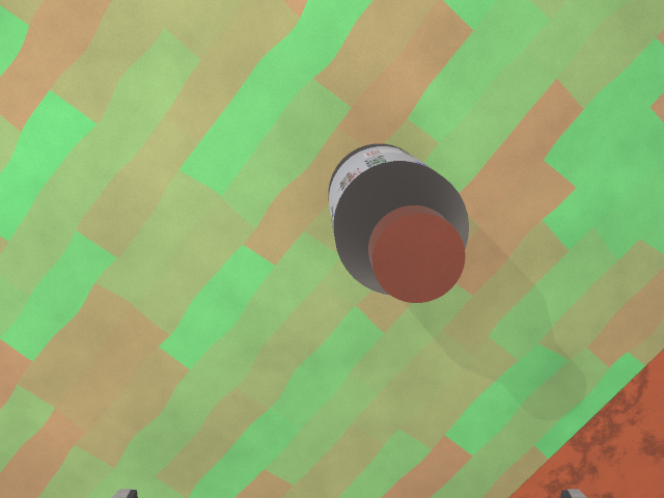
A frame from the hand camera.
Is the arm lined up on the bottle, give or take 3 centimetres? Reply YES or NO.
NO
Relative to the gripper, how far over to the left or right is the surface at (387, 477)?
right: 2.6 centimetres
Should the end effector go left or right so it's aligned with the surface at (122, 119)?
left
